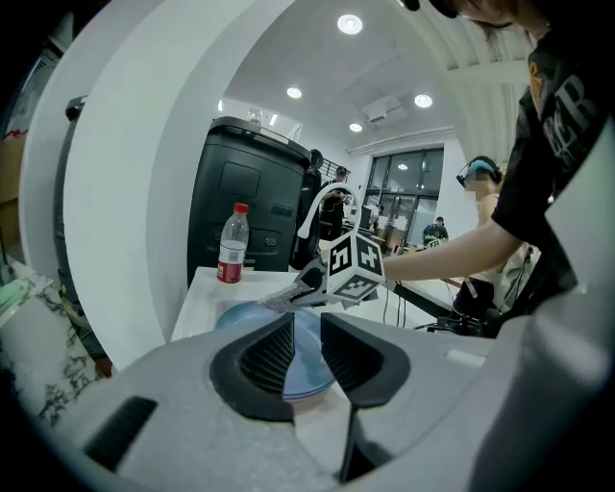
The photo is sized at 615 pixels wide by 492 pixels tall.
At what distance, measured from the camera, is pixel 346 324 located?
84 mm

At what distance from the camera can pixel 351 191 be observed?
0.411 meters

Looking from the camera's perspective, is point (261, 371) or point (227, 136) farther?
point (227, 136)

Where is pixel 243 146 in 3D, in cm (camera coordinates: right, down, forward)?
(-26.3, -39.9, 49.8)

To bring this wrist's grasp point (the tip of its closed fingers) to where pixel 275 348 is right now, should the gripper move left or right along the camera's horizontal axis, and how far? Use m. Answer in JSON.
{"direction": "left", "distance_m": 0.029}

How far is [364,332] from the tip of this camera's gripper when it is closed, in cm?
4.6

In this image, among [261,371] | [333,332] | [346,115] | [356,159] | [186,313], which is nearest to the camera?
[261,371]

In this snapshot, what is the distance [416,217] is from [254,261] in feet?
17.342

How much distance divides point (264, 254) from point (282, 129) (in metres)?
5.997

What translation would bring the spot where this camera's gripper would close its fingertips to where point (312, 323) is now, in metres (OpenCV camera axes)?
(0.004, 0.146, 0.229)

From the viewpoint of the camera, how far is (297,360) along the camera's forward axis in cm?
23.0

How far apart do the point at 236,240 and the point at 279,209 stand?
1.304ft

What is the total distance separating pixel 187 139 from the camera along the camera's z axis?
0.664 ft

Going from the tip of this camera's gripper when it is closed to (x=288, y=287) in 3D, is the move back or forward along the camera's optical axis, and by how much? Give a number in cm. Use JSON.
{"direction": "forward", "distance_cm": 17.6}

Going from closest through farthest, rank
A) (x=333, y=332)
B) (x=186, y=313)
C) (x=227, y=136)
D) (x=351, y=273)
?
(x=333, y=332)
(x=351, y=273)
(x=186, y=313)
(x=227, y=136)

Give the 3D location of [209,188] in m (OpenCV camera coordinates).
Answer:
(-0.387, -0.217, 0.483)

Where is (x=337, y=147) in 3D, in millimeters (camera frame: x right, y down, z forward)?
(1310, -4301, 5678)

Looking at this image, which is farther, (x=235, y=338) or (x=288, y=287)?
(x=288, y=287)

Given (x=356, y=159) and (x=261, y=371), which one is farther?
(x=356, y=159)

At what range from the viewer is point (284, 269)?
2.669ft

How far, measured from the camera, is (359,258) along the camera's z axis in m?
0.185

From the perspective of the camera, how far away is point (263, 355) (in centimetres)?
7.1

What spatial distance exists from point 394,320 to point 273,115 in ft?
21.411

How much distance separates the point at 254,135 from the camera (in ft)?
1.574

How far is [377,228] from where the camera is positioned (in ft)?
17.474

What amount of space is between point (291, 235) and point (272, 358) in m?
0.714

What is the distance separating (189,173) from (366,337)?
441 millimetres
